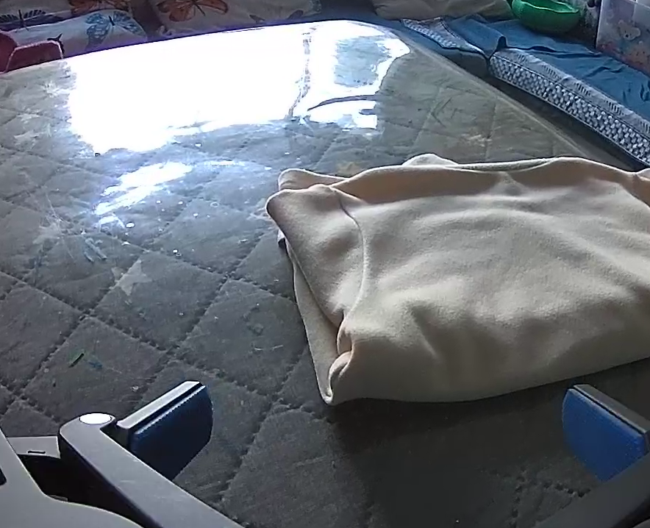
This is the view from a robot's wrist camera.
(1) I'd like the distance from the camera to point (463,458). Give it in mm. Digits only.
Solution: 199
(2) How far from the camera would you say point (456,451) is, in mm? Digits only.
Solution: 202
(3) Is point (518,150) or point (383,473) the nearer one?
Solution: point (383,473)
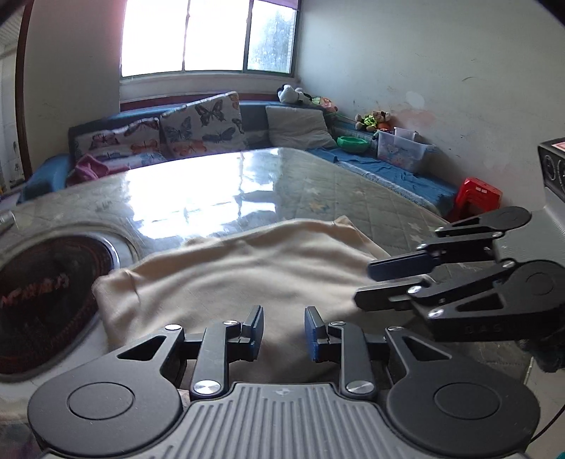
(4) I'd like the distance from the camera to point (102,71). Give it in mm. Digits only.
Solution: 1154
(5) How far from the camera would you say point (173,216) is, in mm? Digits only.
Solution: 330
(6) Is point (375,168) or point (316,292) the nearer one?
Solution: point (316,292)
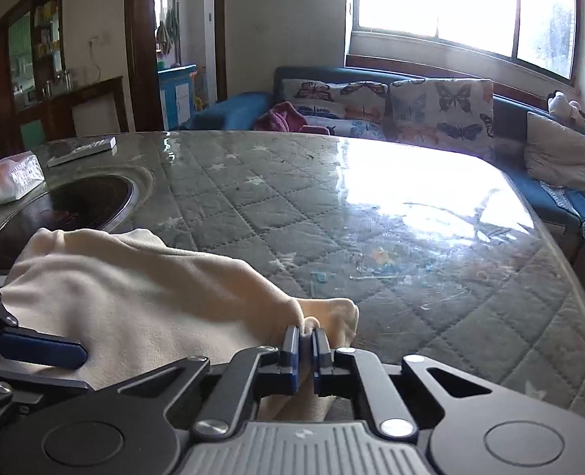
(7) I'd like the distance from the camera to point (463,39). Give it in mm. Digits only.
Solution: 1914
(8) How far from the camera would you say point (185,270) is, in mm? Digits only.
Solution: 189
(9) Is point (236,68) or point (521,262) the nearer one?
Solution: point (521,262)
